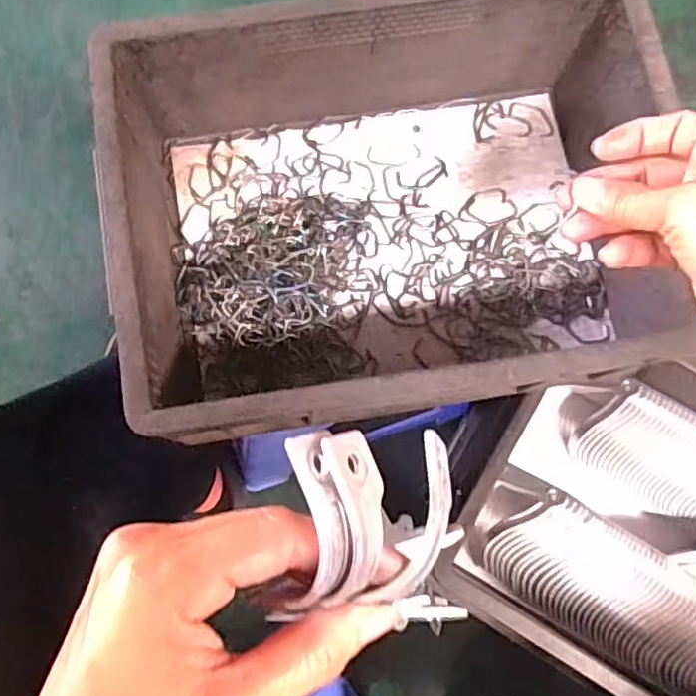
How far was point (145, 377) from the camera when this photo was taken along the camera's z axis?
0.343 meters

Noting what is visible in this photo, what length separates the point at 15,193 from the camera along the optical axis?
0.737m

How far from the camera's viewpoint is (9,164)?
744mm

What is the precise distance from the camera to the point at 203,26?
38.3cm

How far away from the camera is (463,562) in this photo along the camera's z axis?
573 mm

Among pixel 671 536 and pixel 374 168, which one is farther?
pixel 671 536

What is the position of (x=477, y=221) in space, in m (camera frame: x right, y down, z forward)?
(0.096, -0.095, 0.496)

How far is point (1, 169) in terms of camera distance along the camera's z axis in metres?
0.741

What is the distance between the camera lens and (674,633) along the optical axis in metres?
0.548

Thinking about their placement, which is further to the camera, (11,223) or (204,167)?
(11,223)

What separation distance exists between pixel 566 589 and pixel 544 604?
0.026m

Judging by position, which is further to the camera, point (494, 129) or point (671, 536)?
point (671, 536)

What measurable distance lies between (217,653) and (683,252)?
0.232m

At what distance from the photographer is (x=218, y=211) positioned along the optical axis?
18.80 inches

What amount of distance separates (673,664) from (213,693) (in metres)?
0.509

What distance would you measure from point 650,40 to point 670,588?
414 millimetres

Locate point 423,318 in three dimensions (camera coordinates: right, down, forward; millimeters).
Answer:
(54, -22, 479)

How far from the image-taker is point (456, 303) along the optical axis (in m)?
0.479

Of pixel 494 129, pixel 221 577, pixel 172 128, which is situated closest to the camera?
pixel 221 577

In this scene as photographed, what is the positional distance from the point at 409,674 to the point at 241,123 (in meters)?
0.553

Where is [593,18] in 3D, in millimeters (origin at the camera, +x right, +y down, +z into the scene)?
(162, -220, 444)

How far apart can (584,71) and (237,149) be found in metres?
0.254

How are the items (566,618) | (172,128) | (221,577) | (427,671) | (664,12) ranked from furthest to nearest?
(664,12)
(427,671)
(566,618)
(172,128)
(221,577)
